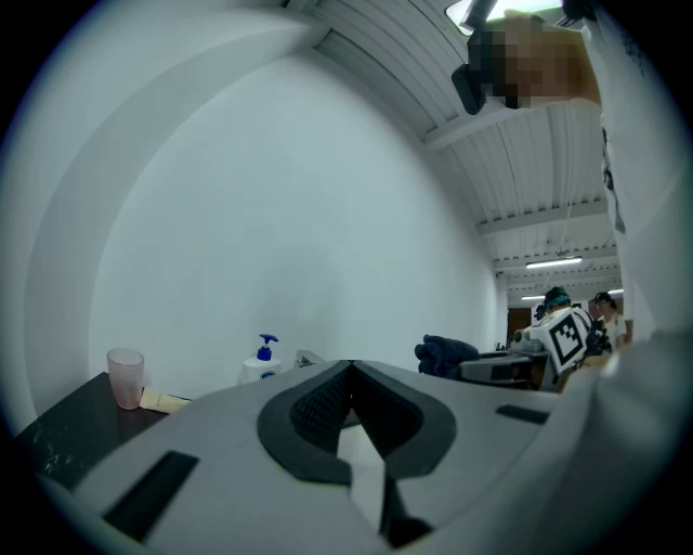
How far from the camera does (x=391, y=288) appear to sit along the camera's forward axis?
2.236 feet

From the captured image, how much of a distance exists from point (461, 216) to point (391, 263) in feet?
4.784

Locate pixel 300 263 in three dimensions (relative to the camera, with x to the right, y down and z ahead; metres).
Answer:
(-0.134, -0.036, 0.463)

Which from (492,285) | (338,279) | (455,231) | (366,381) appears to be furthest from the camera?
(492,285)

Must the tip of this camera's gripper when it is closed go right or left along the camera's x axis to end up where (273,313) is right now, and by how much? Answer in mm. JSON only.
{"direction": "left", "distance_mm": 202}

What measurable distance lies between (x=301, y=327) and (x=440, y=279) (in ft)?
3.017

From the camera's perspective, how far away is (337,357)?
502 mm

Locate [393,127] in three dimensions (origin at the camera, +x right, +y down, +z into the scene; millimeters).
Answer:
(336, -1071, 908)

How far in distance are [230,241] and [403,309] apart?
2.309 ft

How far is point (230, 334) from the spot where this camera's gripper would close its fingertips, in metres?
0.380

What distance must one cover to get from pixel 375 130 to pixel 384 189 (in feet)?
1.427

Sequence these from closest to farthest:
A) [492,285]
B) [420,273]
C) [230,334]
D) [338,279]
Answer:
1. [230,334]
2. [338,279]
3. [420,273]
4. [492,285]

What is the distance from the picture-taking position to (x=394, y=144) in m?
0.865

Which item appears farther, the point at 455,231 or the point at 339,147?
the point at 455,231

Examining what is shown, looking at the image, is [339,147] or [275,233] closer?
[275,233]

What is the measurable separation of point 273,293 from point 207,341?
0.206 meters

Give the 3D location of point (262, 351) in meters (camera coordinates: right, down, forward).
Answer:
(-0.188, 0.169, 0.324)

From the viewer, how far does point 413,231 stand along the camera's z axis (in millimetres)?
837

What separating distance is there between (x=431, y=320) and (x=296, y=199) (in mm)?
910

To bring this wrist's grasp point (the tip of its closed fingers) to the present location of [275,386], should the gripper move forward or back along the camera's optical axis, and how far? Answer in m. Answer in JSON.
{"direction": "back", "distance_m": 0.043}

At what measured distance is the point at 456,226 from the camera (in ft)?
4.379

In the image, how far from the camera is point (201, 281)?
0.311 metres

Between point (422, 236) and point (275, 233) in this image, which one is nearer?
point (275, 233)

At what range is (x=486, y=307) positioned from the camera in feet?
6.341

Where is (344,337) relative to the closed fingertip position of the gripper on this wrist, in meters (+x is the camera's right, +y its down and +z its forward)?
(-0.014, 0.152, 0.417)

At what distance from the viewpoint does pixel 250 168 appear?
386mm

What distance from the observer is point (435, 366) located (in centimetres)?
21.3
